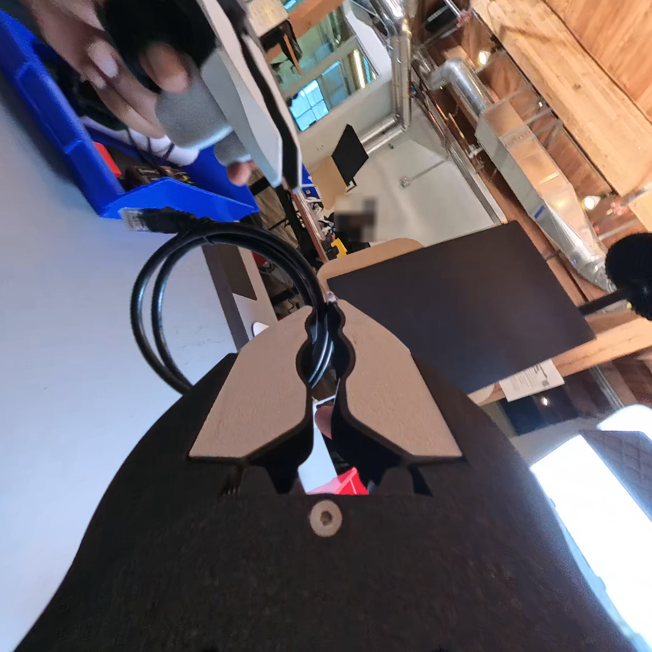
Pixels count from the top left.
**the camera and the surface at 118,49 less than 80 millimeters apart?**
No

**Judging by depth only, is the surface at 377,259 nearer to the viewer than the surface at 31,483?**
No

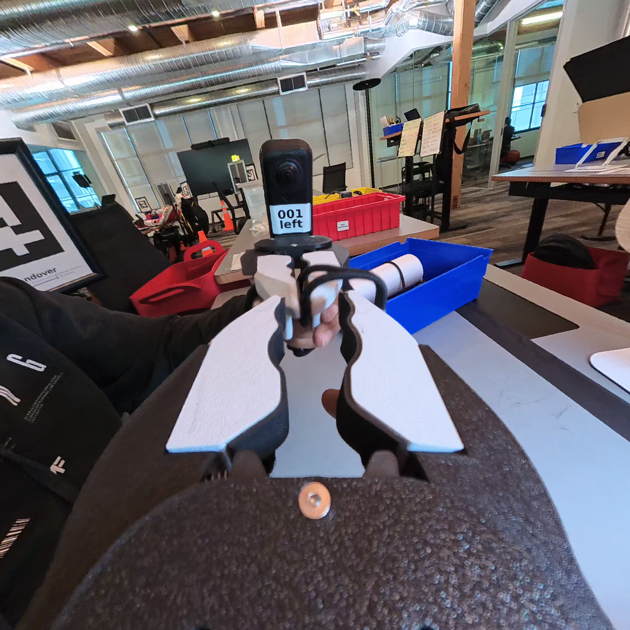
**the camera and the surface at 473,3 less than 2000 millimeters apart?**
No

**Judging by depth only, is the surface at 14,84 nearer to the viewer than the surface at 84,424?**
No

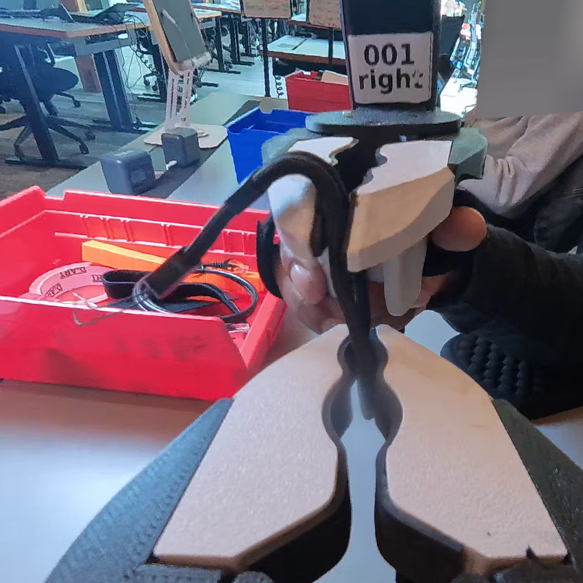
**the camera and the surface at 35,6 less than 6000 millimeters apart?**
Yes

**Judging by depth only, is the surface at 372,92 nearer to the viewer than the surface at 193,500?**
No

